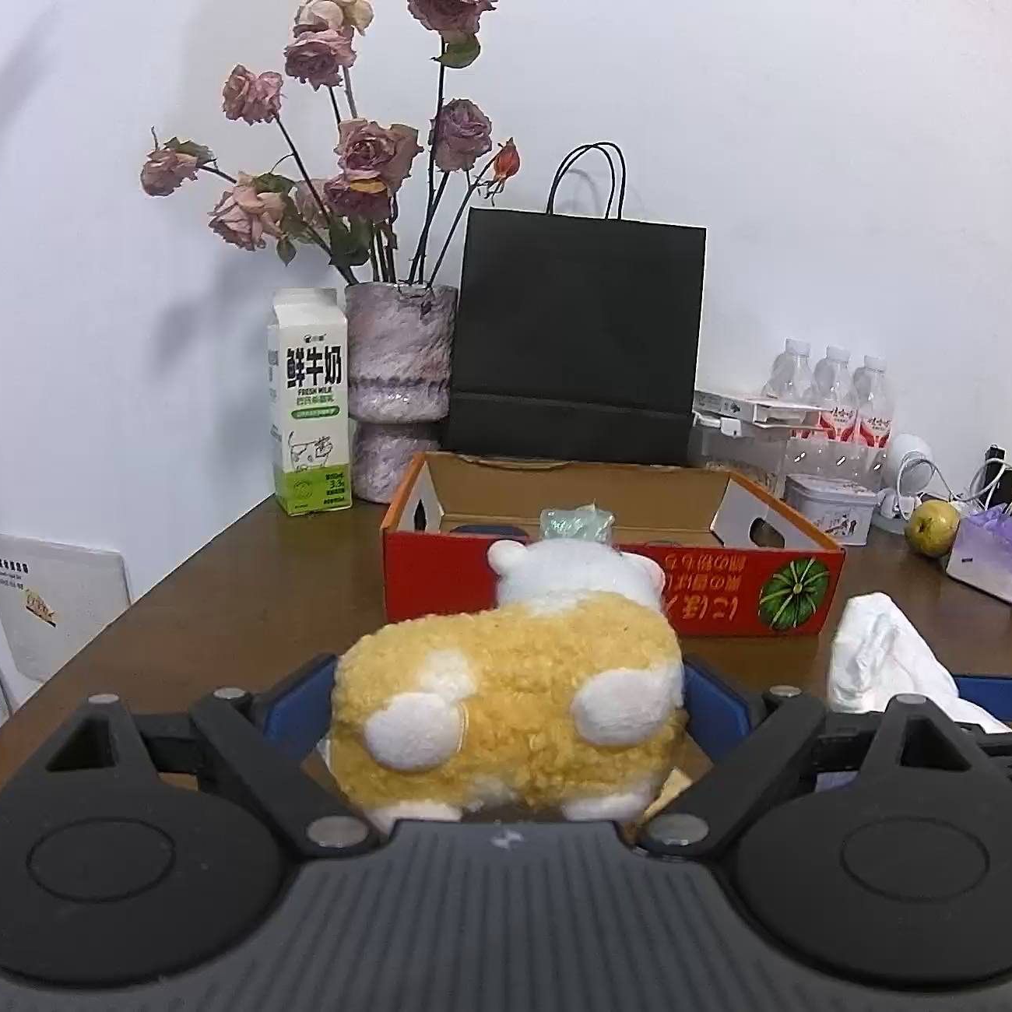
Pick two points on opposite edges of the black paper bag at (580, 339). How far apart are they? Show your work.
True span ≈ 25.4 cm
Edge pixels: (453, 330), (697, 348)
Span in the image = √((697 - 453)² + (348 - 330)²) = 245 px
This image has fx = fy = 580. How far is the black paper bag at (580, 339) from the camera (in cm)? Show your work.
Depth = focal length × true span / span in the image = 580 × 25.4 / 245 = 60.1 cm
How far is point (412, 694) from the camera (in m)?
0.117
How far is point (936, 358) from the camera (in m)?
0.651
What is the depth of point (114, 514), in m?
0.782
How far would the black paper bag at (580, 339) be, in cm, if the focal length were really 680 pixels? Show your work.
Depth = focal length × true span / span in the image = 680 × 25.4 / 245 = 70.5 cm
